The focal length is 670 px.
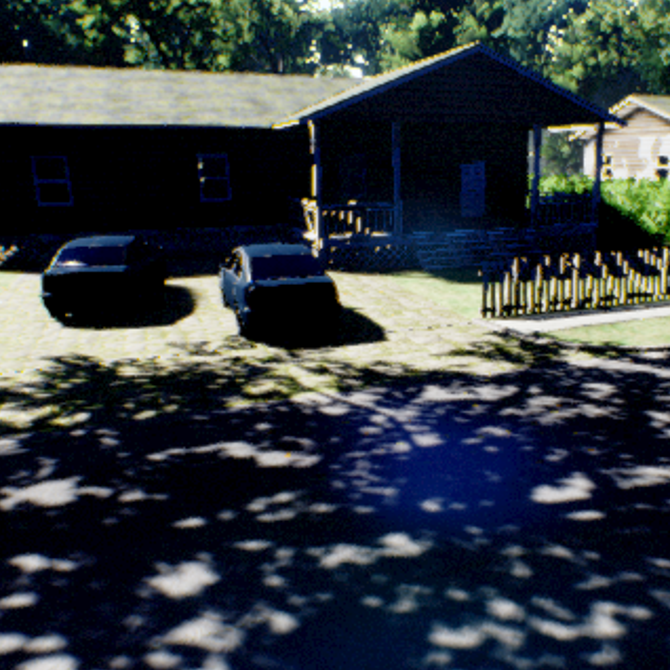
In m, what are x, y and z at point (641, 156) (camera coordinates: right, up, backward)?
(18.11, 10.52, -37.47)

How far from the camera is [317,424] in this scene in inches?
356

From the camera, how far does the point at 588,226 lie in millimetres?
22868

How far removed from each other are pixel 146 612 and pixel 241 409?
4322 millimetres

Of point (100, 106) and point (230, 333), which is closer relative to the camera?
point (230, 333)

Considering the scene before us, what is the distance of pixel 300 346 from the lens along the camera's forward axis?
12.8 metres

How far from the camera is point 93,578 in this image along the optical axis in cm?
604

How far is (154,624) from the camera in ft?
17.6

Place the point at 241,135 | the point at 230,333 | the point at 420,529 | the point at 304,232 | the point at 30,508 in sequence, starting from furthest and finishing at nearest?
1. the point at 241,135
2. the point at 304,232
3. the point at 230,333
4. the point at 30,508
5. the point at 420,529

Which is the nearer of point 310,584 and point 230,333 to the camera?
point 310,584

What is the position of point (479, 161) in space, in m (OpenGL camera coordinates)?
(5.94, 7.04, -26.66)

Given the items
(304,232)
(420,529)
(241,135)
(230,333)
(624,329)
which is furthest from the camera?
(241,135)

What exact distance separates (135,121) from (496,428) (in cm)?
1806

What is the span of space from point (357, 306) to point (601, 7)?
70.2m

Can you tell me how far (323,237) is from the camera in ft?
68.0

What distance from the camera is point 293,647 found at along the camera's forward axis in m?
4.97

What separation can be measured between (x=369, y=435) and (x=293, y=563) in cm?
281

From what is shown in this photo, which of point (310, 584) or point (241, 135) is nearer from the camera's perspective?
point (310, 584)

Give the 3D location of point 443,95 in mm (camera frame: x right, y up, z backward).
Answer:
(3459, 7426, -20623)

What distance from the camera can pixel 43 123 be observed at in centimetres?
2162

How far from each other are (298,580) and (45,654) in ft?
6.09

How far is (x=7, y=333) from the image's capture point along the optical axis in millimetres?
14867

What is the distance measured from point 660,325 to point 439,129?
50.9 feet
